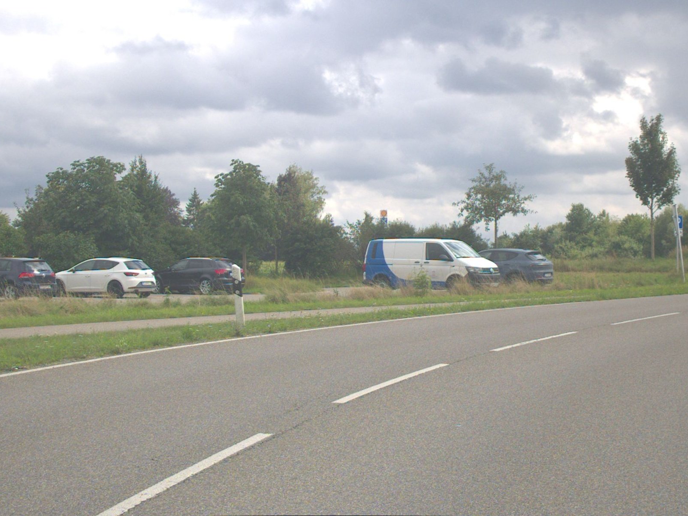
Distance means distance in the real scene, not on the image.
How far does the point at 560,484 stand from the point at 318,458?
1685mm

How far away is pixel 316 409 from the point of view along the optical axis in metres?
12.6

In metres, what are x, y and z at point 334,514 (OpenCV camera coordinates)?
(-0.05, 1.39, 8.01)

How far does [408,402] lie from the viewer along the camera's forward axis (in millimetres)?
13028

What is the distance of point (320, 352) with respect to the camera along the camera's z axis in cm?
1807

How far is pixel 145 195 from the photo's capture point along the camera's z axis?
59301 mm

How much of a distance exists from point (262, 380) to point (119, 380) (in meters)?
1.42

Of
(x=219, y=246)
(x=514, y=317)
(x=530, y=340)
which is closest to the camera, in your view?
(x=530, y=340)

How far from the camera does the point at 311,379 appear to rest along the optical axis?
14997 millimetres

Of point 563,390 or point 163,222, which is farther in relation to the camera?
point 163,222

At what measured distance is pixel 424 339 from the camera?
20472 millimetres

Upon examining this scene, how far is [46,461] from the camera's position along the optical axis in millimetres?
9565

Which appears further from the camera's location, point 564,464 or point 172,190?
point 172,190

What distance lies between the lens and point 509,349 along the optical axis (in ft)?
61.5

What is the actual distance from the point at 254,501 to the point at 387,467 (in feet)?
5.03

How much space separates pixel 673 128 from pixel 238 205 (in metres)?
25.3

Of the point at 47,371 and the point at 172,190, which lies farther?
the point at 172,190

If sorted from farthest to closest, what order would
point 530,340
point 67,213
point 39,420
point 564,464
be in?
point 67,213
point 530,340
point 39,420
point 564,464

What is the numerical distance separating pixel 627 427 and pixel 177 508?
15.9 ft

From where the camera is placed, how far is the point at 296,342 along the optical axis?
1963 cm

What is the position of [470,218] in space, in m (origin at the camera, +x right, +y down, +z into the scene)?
(6.31, -1.96, 73.70)

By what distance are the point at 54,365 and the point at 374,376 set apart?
3569 millimetres

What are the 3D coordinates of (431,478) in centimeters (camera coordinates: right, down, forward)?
(55, 138, 929)
